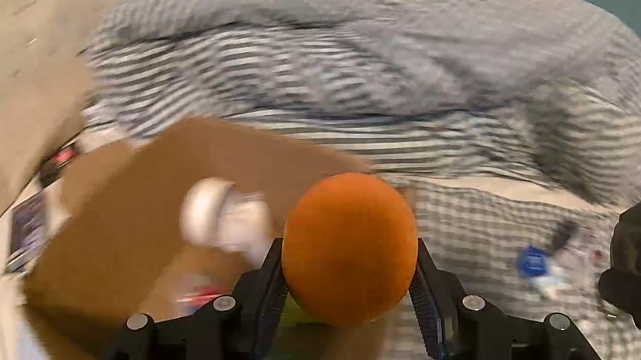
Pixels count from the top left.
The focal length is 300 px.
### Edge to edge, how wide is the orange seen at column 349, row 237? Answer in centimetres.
4.4 centimetres

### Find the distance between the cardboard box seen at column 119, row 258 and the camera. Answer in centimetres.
23.3 centimetres

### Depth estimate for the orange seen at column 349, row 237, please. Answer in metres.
0.092 metres

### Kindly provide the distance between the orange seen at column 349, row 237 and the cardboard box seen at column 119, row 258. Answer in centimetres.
28.0 centimetres

